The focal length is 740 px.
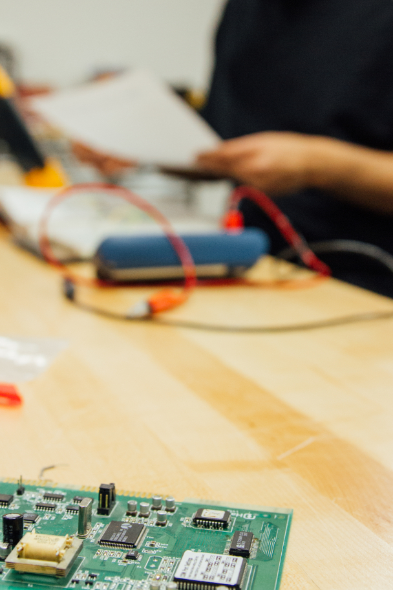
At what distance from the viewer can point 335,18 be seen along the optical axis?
4.70 feet

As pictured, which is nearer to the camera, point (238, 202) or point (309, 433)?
point (309, 433)

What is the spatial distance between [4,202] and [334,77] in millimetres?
664

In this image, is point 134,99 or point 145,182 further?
point 145,182

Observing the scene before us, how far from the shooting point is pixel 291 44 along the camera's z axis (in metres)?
1.49

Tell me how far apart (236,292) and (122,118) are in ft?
1.50

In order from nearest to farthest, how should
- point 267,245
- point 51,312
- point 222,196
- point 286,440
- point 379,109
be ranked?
1. point 286,440
2. point 51,312
3. point 267,245
4. point 379,109
5. point 222,196

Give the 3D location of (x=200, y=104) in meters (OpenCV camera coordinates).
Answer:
(0.01, -0.65, 2.51)

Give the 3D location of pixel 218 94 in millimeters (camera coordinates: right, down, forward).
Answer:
(52, -466, 1713)

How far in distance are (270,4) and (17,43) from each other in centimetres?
318

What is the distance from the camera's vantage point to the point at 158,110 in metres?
1.28

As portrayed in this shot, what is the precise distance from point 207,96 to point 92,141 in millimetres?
593

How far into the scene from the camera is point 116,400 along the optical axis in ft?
2.00

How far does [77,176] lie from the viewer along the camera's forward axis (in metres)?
2.72

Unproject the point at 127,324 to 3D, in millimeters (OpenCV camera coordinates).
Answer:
(-77, 33, 829)

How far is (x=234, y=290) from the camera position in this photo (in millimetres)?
998

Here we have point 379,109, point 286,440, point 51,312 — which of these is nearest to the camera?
point 286,440

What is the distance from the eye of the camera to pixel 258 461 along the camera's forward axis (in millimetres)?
513

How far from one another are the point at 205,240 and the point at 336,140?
507mm

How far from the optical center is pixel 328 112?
1.40 metres

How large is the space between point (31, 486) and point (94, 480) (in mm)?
42

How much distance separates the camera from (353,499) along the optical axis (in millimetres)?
466

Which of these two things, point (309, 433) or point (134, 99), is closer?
point (309, 433)
